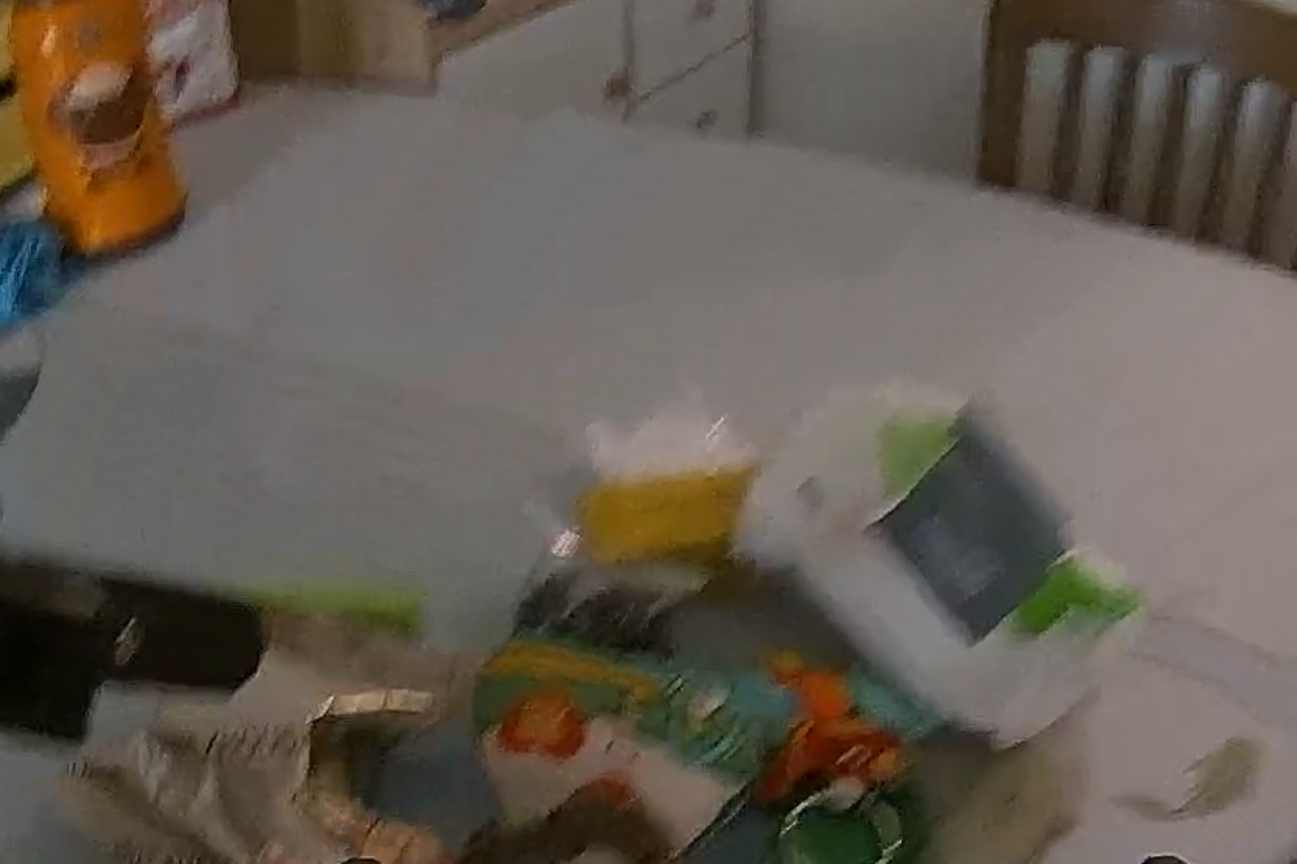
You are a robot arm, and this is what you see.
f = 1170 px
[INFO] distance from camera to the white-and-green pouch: 12.3 inches
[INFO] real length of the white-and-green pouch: 4.5 inches
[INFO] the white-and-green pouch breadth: 2.6 inches
